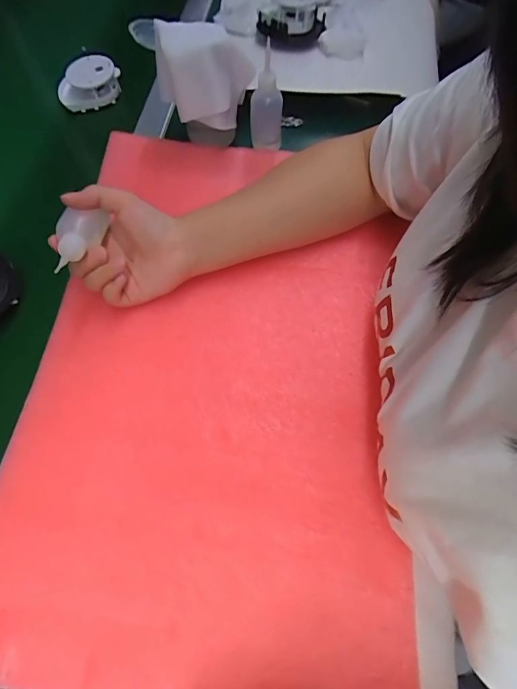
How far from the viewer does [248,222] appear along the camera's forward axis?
0.36 metres

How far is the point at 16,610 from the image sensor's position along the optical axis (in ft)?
0.92

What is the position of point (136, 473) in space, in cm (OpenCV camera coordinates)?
(-10.1, 10.7, 31.7)

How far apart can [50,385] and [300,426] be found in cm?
22.8

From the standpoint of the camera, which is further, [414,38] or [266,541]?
[414,38]

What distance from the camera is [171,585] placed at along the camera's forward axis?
0.29 metres

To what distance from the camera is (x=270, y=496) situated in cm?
31.2

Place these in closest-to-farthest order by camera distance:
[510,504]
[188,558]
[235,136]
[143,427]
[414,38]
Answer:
[510,504], [188,558], [143,427], [235,136], [414,38]

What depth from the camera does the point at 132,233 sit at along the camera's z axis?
32.6 cm

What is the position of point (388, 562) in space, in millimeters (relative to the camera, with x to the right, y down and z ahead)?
(100, 169, 296)

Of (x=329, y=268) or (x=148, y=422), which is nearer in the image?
(x=148, y=422)

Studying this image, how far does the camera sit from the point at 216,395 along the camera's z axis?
13.69 inches

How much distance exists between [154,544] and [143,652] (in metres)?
0.07

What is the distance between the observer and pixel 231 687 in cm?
26.2

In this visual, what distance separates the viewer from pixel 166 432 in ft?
1.09

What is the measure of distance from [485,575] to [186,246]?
312 mm

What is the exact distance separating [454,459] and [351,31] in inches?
23.36

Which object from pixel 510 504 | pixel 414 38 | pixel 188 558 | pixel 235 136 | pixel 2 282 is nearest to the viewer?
pixel 510 504

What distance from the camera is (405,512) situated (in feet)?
0.82

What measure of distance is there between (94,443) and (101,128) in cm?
48.1

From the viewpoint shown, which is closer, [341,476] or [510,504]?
[510,504]

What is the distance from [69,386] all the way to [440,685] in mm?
369

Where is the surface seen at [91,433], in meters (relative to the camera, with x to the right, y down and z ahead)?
(-0.143, 0.077, 0.328)
